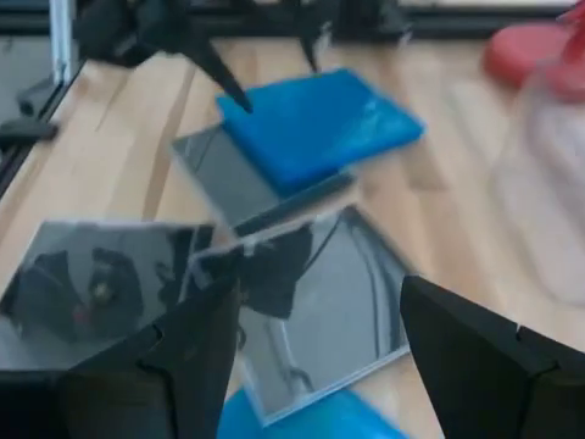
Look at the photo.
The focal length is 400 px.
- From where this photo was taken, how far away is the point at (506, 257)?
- Around 31.0 cm.
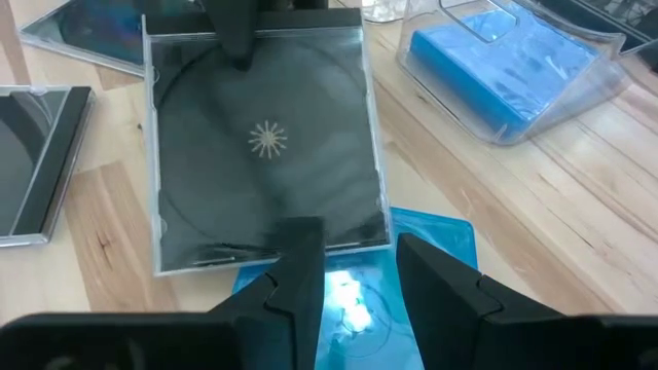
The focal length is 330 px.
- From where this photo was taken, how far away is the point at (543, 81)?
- Around 28.0 cm.
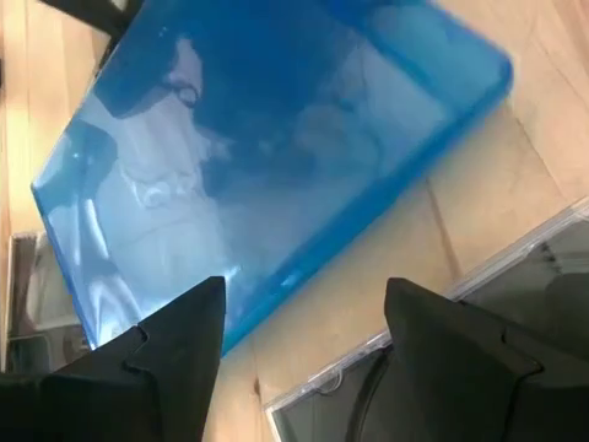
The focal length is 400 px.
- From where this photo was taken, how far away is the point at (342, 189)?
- Around 12.4 cm.
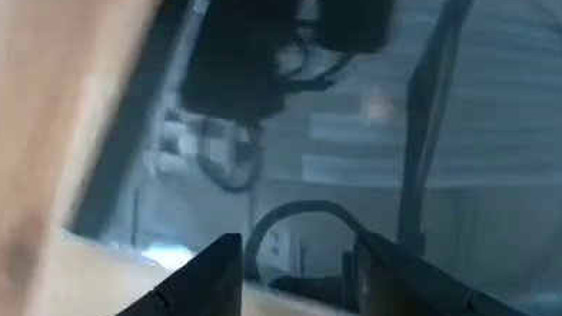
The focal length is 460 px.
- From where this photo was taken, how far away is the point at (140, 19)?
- Around 16.2 cm.
